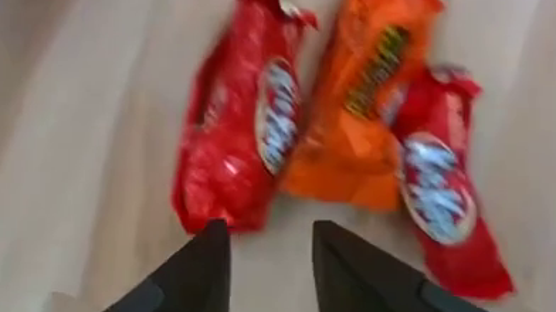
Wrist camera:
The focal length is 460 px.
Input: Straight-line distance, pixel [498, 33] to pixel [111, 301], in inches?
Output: I'd say 6.7 in.
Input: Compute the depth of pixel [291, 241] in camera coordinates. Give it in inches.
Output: Its depth is about 6.2 in.
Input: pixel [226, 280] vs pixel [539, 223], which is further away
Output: That's pixel [539, 223].
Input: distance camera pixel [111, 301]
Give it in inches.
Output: That's 5.4 in.
